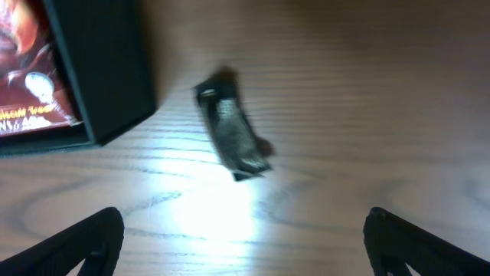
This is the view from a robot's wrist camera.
Estimate the left/right move needed to align the gripper with the red snack box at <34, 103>. I need it in centimetres. Answer in a sentence.
=> To line the gripper up with the red snack box, it needs to move 9.2 centimeters left.
vertical gripper-frame offset to the red snack box (centimetres)? Answer in a sentence.
=> In the end effector frame, the vertical misalignment between the approach axis and the red snack box is 3.9 centimeters up.
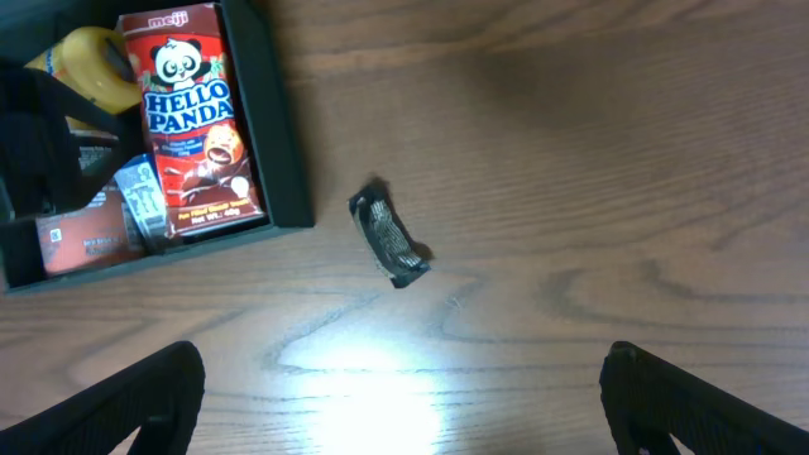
Estimate the left/right move needed to align the gripper with the red snack box at <175, 44>. I need it in centimetres. Answer in a sentence.
=> To line the gripper up with the red snack box at <175, 44>, it needs to move 14.2 centimeters left.
vertical gripper-frame offset to the red snack box at <175, 44> (centimetres)? Answer in a sentence.
=> In the end effector frame, the vertical misalignment between the approach axis and the red snack box at <175, 44> is 6.8 centimeters up.
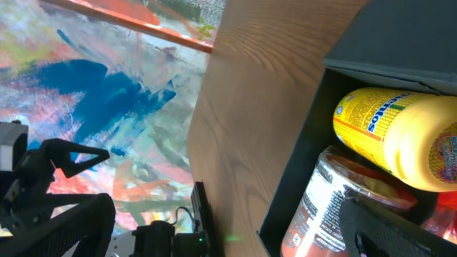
Estimate the left/right move needed to align the gripper with the container at <395, 124>. I need it in centimetres. Answer in a sentence.
=> To line the gripper up with the container at <395, 124>, it needs to move 9.7 centimeters right.
vertical gripper-frame offset to the container at <395, 124> (centimetres)? Answer in a sentence.
=> In the end effector frame, the vertical misalignment between the approach axis and the container at <395, 124> is 1.8 centimeters up.
